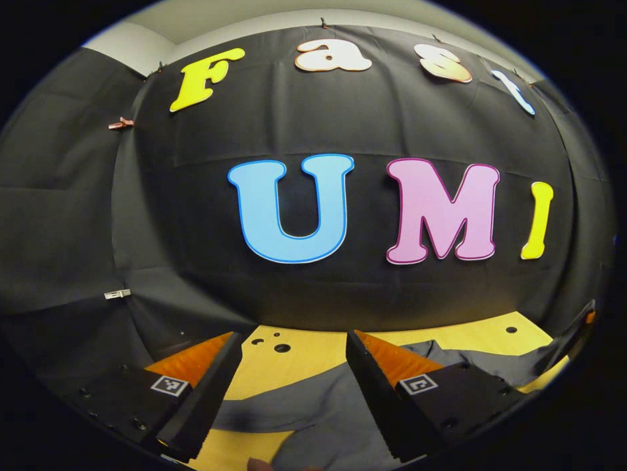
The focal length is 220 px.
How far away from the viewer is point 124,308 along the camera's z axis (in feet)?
1.56

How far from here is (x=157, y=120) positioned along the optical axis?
1.665 ft

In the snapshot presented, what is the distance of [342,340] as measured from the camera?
633mm

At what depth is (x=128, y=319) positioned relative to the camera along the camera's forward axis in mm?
480

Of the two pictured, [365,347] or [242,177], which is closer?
[365,347]

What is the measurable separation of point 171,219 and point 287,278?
1.427ft

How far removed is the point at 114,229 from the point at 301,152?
2.198 ft

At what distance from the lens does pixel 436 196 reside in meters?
0.48

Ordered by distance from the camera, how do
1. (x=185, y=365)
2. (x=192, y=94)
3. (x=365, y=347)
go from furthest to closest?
(x=192, y=94), (x=365, y=347), (x=185, y=365)

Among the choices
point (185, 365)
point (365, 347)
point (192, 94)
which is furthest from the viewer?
point (192, 94)

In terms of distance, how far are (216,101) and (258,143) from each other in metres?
0.25

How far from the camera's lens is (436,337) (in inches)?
22.23

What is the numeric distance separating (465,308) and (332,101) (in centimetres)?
85.1

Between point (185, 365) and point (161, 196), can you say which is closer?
point (185, 365)

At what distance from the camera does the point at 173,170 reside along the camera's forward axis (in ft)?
1.79

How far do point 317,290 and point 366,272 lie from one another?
16.0 cm

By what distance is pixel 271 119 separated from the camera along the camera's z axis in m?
0.50

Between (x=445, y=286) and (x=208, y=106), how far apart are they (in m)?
0.97

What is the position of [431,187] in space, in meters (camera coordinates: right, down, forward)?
(0.306, -0.139, 0.480)

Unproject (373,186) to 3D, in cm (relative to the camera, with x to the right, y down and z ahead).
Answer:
(15.3, -13.9, 51.7)

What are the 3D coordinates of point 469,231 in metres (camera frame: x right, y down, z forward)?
(0.432, -0.016, 0.479)

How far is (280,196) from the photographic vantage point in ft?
1.79

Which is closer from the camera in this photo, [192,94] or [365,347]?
[365,347]
